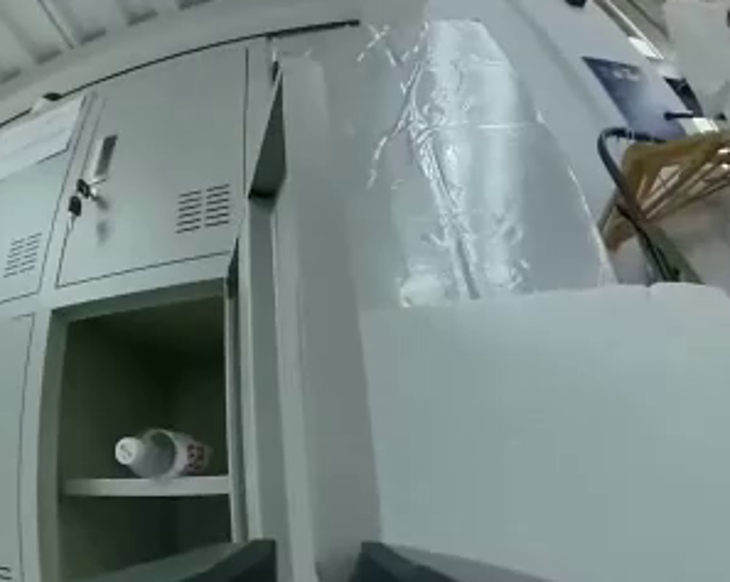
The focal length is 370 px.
Depth of the spot at pixel (116, 209) from the viewer? Around 17 inches.
depth check: the spot at pixel (165, 327) vs the spot at pixel (517, 553), which is farther The spot at pixel (165, 327), I'd say.
Which of the two, the spot at pixel (559, 116) or the spot at pixel (8, 575), is further from the camera? The spot at pixel (559, 116) is further away.
I need to know: is the spot at pixel (148, 340) over 12 inches from the camera? yes
